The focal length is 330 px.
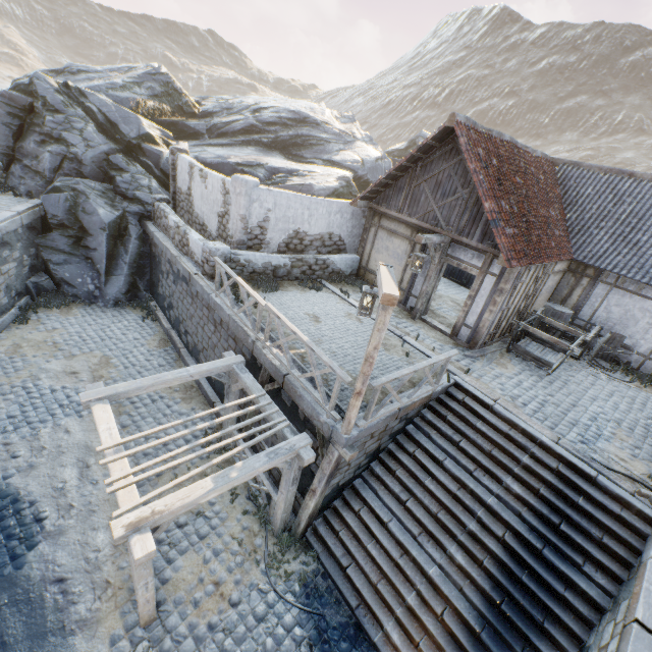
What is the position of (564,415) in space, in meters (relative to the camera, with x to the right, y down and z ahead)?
(6.10, 2.28, 8.33)

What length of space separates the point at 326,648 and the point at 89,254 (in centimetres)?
1571

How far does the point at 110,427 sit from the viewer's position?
5676 mm

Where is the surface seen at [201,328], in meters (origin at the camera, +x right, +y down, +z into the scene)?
(-4.27, 0.09, 11.16)

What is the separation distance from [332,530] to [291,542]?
971 mm

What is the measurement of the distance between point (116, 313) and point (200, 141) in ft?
44.7

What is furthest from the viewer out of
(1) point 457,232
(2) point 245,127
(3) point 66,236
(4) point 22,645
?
(2) point 245,127

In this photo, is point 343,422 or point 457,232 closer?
point 343,422

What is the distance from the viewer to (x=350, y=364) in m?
8.34

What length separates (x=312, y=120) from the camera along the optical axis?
23.9m

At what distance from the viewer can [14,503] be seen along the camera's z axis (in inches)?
276

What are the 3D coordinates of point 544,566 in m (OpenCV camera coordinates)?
(4.11, 4.53, 6.13)

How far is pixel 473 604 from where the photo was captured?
6.10 meters

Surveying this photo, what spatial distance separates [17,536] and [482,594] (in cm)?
921

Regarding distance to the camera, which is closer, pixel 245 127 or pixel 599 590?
pixel 599 590

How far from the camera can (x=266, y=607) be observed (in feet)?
20.9

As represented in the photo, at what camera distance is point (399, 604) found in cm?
640

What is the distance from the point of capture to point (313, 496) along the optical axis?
6.99 meters

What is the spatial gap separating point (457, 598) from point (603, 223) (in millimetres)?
12652

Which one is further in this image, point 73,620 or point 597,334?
point 597,334

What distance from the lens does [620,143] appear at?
66125 mm

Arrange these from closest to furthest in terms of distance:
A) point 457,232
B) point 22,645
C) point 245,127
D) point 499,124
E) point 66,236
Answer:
1. point 22,645
2. point 457,232
3. point 66,236
4. point 245,127
5. point 499,124

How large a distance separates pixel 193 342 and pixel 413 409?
26.3 feet
